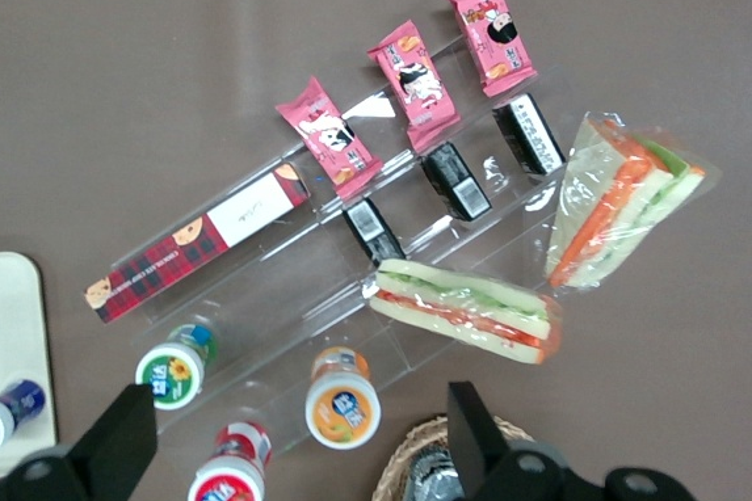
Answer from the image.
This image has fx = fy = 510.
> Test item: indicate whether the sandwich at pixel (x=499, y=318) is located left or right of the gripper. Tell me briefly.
Pretty sure it's right.
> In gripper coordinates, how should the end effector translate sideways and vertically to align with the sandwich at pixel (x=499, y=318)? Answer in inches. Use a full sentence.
It's 5.0 inches to the right and 2.0 inches down in the gripper's frame.
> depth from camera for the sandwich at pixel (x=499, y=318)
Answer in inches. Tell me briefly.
It's about 14.7 inches away.
